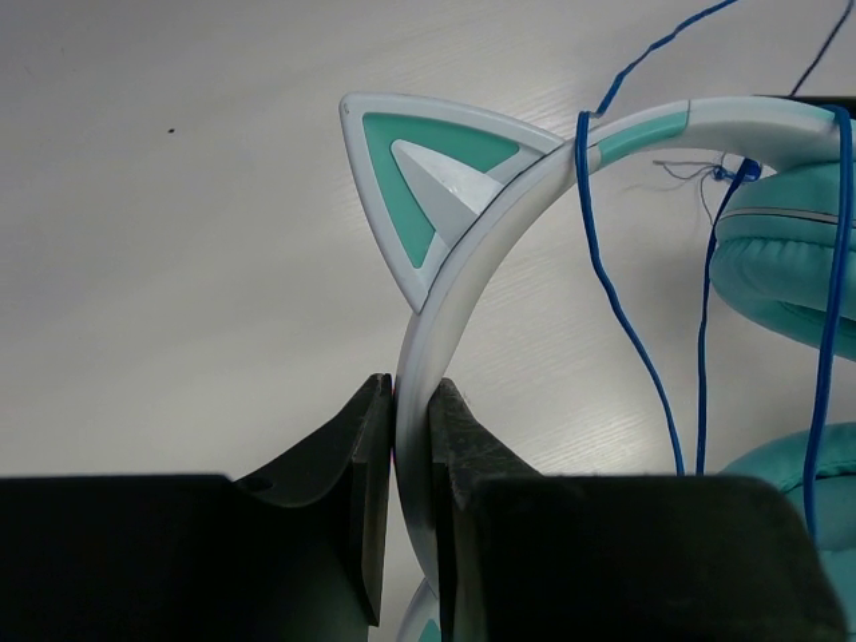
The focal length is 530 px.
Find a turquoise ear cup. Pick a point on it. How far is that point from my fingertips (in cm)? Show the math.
Where the fingertips would meet: at (411, 385), depth ≈ 14.9 cm
Turquoise ear cup: at (771, 264), depth ≈ 13.7 cm
Forward = object depth − fingertip depth = 13.7 − 14.9 = -1.2 cm
Right of the fingertips ≈ 9.5 cm
Down from the fingertips ≈ -3.3 cm
Straight-line distance = √(forward² + right² + down²) = √((-1.2)² + 9.5² + (-3.3)²) = 10.1 cm
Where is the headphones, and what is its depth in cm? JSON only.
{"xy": [456, 179], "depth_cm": 12.5}
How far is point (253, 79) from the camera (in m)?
0.44
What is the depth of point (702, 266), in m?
0.49
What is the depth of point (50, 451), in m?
0.41
